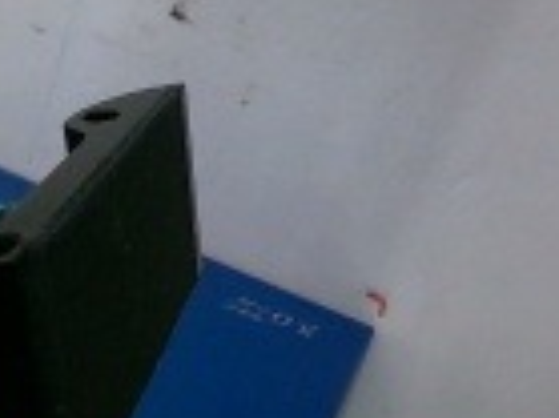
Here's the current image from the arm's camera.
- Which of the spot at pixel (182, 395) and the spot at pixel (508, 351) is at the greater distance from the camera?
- The spot at pixel (508, 351)
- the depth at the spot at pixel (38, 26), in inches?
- 14.2 inches
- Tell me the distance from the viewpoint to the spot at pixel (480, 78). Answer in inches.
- 12.5 inches
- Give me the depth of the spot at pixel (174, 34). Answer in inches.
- 13.6 inches
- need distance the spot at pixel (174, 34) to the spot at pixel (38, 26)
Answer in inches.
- 2.2 inches
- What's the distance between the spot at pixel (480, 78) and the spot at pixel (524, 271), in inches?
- 3.0 inches
